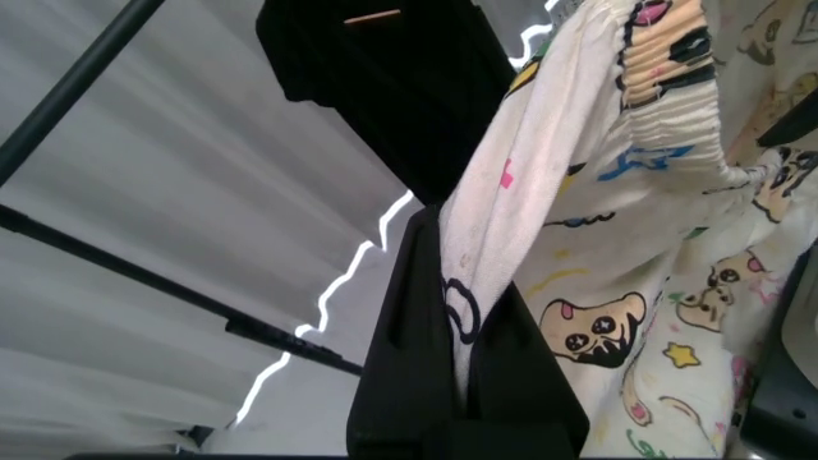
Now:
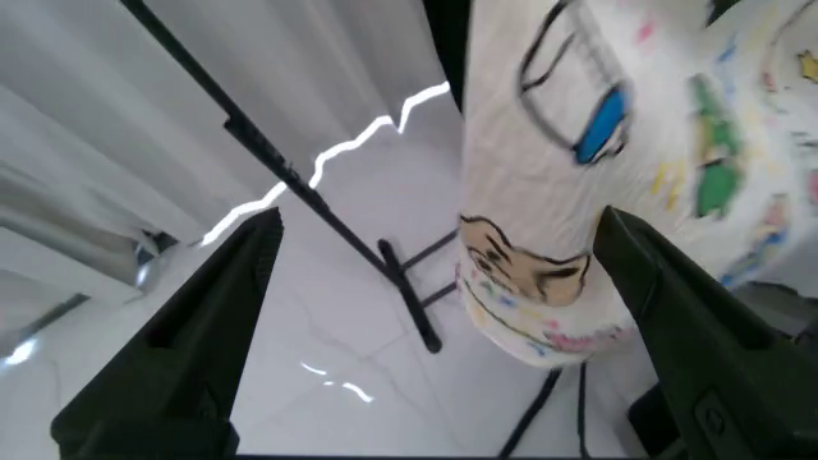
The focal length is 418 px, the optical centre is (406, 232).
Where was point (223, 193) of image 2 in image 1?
[243, 367]
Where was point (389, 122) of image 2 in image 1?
[371, 245]
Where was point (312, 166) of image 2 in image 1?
[317, 310]
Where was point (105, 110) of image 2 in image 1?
[117, 335]
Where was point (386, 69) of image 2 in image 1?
[352, 202]
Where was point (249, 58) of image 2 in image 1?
[231, 240]
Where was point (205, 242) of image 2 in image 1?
[239, 419]
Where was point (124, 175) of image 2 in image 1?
[147, 387]
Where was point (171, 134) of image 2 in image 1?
[181, 332]
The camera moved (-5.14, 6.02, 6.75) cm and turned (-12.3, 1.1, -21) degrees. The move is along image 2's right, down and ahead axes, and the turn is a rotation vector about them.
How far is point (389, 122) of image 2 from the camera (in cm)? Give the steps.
Match in image 1: (371, 245)
Lens distortion: small
Without the rotation = (371, 245) rotated by (12.3, -1.1, 21) degrees = (376, 141)
Shift in y = 141 - 122 = 19 px
Pixels from centre = 141 - 232 = -91 px
Depth = (focal length · move down - pixels from centre · move ahead) / shift = (418 · 6.02 - (-91) · 6.75) / 19 = (2516.36 - (-614.25)) / 19 = 3130.61 / 19 = 164.8 cm
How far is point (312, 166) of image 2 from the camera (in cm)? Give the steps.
Match in image 1: (317, 310)
Lens distortion: small
Without the rotation = (317, 310) rotated by (12.3, -1.1, 21) degrees = (304, 183)
Shift in y = 183 - 166 = 17 px
Pixels from centre = 183 - 232 = -49 px
Depth = (focal length · move down - pixels from centre · move ahead) / shift = (418 · 6.02 - (-49) · 6.75) / 17 = (2516.36 - (-330.75)) / 17 = 2847.11 / 17 = 167.5 cm
